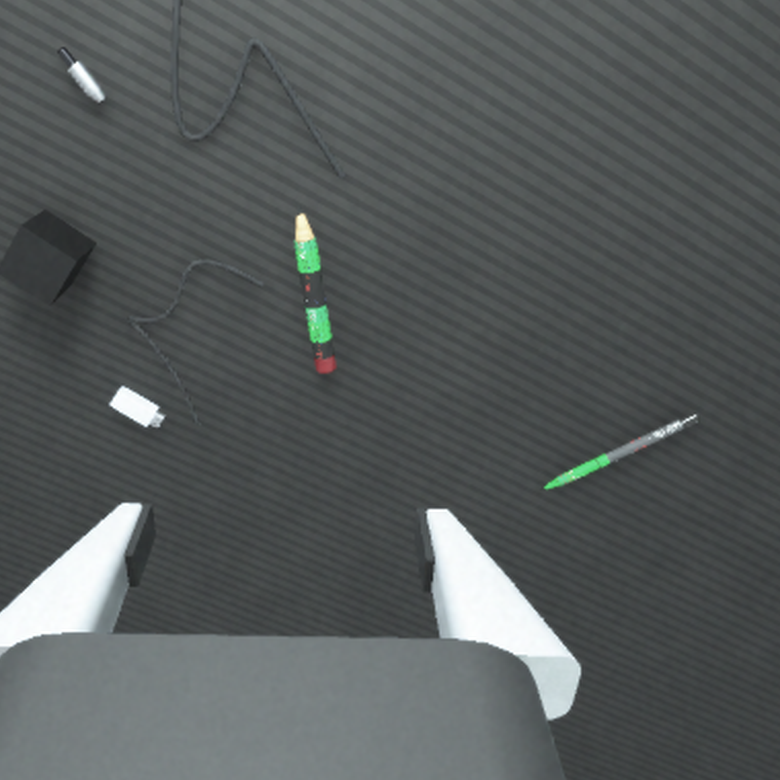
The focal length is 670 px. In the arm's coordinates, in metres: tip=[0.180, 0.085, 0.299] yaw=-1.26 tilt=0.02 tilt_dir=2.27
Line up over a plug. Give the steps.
Plug: at (83, 76)
Where the gripper would land: (320, 216)
Offset right in the image ~ -0.138 m
Offset up in the image ~ 0.080 m
Image right, in the arm's axes = (cos(yaw), sin(yaw)) = (cos(-1.26), sin(-1.26)) = (0.306, -0.952)
Image up, in the arm's axes = (-sin(yaw), cos(yaw)) = (0.952, 0.306)
Move = offset right * image right + offset up * image up = -0.138 * (0.306, -0.952) + 0.080 * (0.952, 0.306) = (0.034, 0.156) m
Target = tip + move = (0.180, 0.085) + (0.034, 0.156) = (0.214, 0.241) m
Length of the move = sqrt(0.034**2 + 0.156**2) = 0.160 m
Lined up already (within 0.02 m)? 0.160 >= 0.02, so no
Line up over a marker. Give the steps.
Marker: at (315, 294)
Where the gripper would land: (320, 216)
Offset right in the image ~ -0.003 m
Offset up in the image ~ -0.048 m
Image right, in the arm's axes = (cos(yaw), sin(yaw)) = (cos(-1.26), sin(-1.26)) = (0.306, -0.952)
Image up, in the arm's axes = (-sin(yaw), cos(yaw)) = (0.952, 0.306)
Move = offset right * image right + offset up * image up = -0.003 * (0.306, -0.952) + (-0.048) * (0.952, 0.306) = (-0.047, -0.012) m
Target = tip + move = (0.180, 0.085) + (-0.047, -0.012) = (0.133, 0.073) m
Length of the move = sqrt((-0.047)**2 + (-0.012)**2) = 0.049 m
Lined up already (within 0.02 m)? 0.049 >= 0.02, so no
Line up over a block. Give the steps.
Block: at (46, 257)
Where the gripper would land: (320, 216)
Offset right in the image ~ -0.166 m
Offset up in the image ~ -0.020 m
Image right, in the arm's axes = (cos(yaw), sin(yaw)) = (cos(-1.26), sin(-1.26)) = (0.306, -0.952)
Image up, in the arm's axes = (-sin(yaw), cos(yaw)) = (0.952, 0.306)
Move = offset right * image right + offset up * image up = -0.166 * (0.306, -0.952) + (-0.020) * (0.952, 0.306) = (-0.070, 0.152) m
Target = tip + move = (0.180, 0.085) + (-0.070, 0.152) = (0.110, 0.237) m
Length of the move = sqrt((-0.070)**2 + 0.152**2) = 0.167 m
Lined up already (within 0.02 m)? 0.167 >= 0.02, so no
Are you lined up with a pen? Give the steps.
Pen: at (625, 450)
Where the gripper would land: (320, 216)
Offset right in the image ~ 0.230 m
Offset up in the image ~ -0.170 m
Image right, in the arm's axes = (cos(yaw), sin(yaw)) = (cos(-1.26), sin(-1.26)) = (0.306, -0.952)
Image up, in the arm's axes = (-sin(yaw), cos(yaw)) = (0.952, 0.306)
Move = offset right * image right + offset up * image up = 0.230 * (0.306, -0.952) + (-0.170) * (0.952, 0.306) = (-0.091, -0.271) m
Target = tip + move = (0.180, 0.085) + (-0.091, -0.271) = (0.089, -0.186) m
Length of the move = sqrt((-0.091)**2 + (-0.271)**2) = 0.286 m
Lined up (within 0.02 m)? 0.286 >= 0.02, so no
